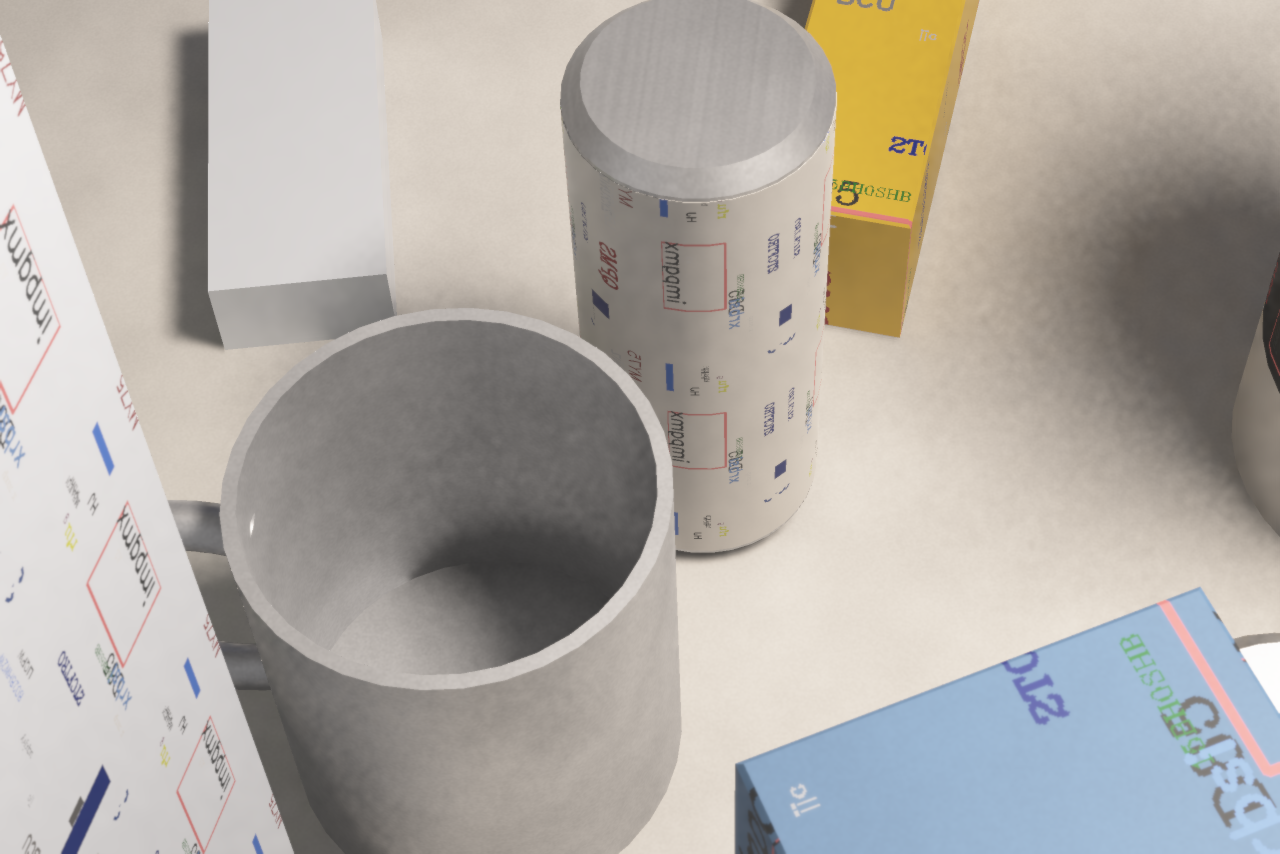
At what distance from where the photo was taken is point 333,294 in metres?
0.57

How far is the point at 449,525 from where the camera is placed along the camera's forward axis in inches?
20.98

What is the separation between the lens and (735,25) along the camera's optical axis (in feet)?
1.52

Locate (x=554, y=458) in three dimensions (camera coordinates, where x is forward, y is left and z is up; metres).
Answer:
(0.505, 0.018, -0.007)

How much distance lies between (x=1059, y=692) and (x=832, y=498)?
271 mm

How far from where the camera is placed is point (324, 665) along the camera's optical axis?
429mm

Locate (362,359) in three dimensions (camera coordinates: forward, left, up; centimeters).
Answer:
(47.4, 5.5, 1.3)

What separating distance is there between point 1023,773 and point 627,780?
212 millimetres

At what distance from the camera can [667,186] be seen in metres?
0.44

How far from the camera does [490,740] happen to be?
1.454 feet

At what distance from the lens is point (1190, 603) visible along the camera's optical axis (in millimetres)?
295

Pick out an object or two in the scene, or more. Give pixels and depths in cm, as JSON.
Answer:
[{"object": "mug", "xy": [459, 563], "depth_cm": 54.7}]

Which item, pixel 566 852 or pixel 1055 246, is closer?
pixel 566 852

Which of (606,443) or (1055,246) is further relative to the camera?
(1055,246)

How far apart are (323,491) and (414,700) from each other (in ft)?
0.26

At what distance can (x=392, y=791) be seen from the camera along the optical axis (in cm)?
46.4

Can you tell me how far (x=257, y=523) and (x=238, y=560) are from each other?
0.03 meters

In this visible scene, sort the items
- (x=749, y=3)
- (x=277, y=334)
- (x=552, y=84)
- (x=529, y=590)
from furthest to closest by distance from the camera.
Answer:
(x=552, y=84), (x=277, y=334), (x=529, y=590), (x=749, y=3)
